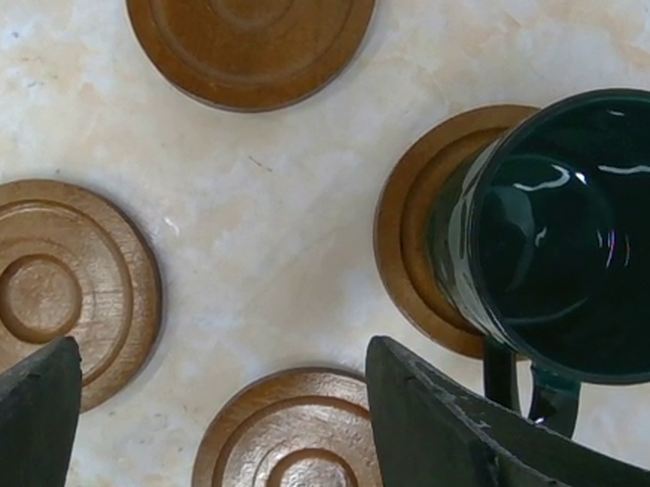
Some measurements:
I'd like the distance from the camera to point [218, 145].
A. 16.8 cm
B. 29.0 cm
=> B
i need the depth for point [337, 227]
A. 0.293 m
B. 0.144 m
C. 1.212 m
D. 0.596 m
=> A
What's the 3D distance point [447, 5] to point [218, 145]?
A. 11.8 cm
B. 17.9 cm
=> A
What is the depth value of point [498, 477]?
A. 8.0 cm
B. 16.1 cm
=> A
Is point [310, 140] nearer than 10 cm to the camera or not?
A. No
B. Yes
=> A
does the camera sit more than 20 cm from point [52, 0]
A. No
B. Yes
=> B
